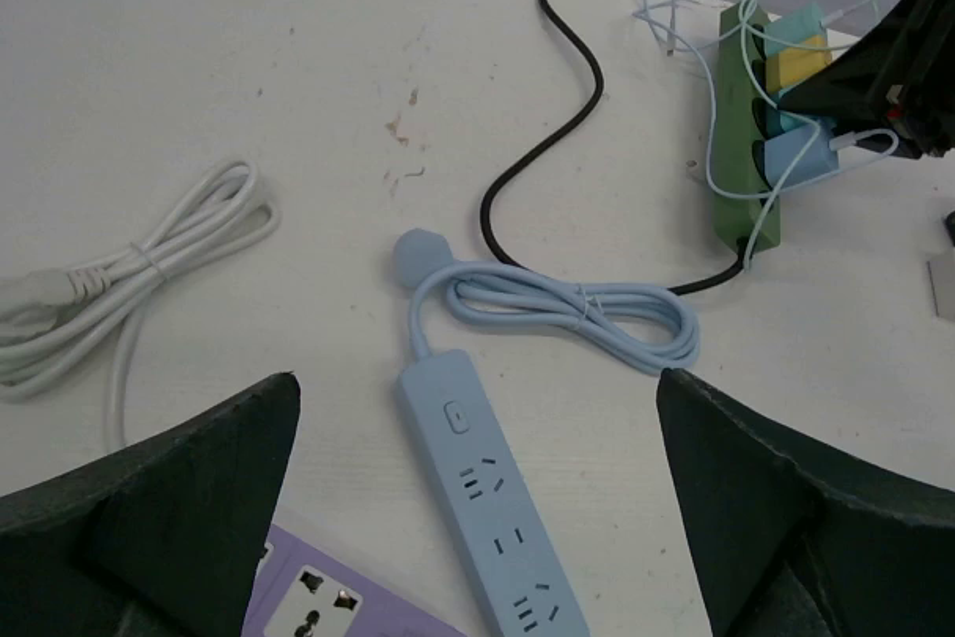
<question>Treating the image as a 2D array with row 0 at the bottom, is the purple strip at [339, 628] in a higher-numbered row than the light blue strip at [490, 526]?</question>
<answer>no</answer>
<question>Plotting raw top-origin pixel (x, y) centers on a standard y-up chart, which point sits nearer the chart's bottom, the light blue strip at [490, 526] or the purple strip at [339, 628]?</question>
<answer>the light blue strip</answer>
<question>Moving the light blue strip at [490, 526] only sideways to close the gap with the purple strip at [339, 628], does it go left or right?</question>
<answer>left</answer>
